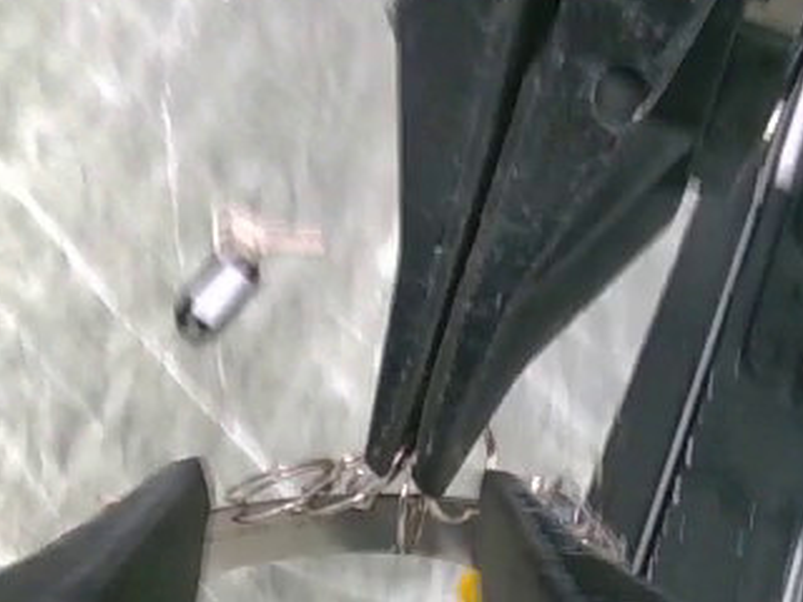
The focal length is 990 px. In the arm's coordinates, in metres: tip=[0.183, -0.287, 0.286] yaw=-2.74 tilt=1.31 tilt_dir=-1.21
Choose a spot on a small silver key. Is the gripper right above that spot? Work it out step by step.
Small silver key: pixel (217, 294)
Going straight down, the gripper lands at: (316, 548)
Error right in the image ≈ -0.033 m
Error up in the image ≈ 0.174 m
Image right, in the arm's axes = (cos(yaw), sin(yaw)) = (cos(-2.74), sin(-2.74)) = (-0.920, -0.391)
Image up, in the arm's axes = (-sin(yaw), cos(yaw)) = (0.391, -0.920)
Move = error right × image right + error up × image up = -0.033 × (-0.920, -0.391) + 0.174 × (0.391, -0.920) = (0.098, -0.147) m
Goal = tip + move = (0.183, -0.287) + (0.098, -0.147) = (0.281, -0.434) m
Distance to move = √(0.098² + (-0.147)²) = 0.177 m
Lined up (within 0.02 m)? 0.177 ≥ 0.02, so no
